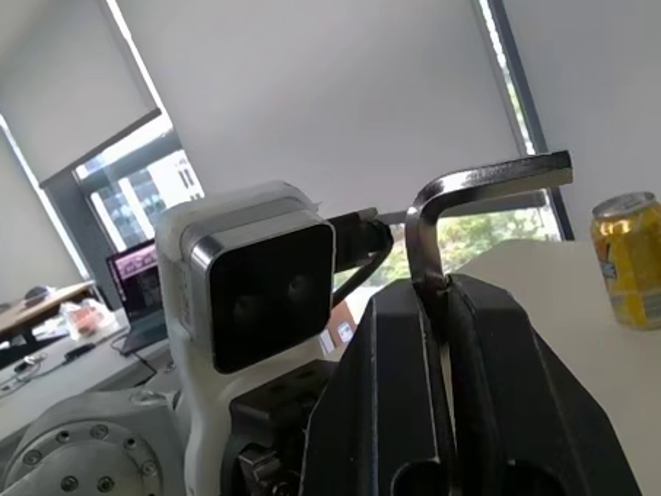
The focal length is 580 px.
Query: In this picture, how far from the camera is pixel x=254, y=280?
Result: It's about 0.161 meters away.
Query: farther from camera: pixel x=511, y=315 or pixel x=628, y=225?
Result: Pixel x=628, y=225.
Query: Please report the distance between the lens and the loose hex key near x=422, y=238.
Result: 0.093 meters from the camera.
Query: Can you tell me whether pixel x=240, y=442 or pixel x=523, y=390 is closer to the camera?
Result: Pixel x=523, y=390 is closer to the camera.
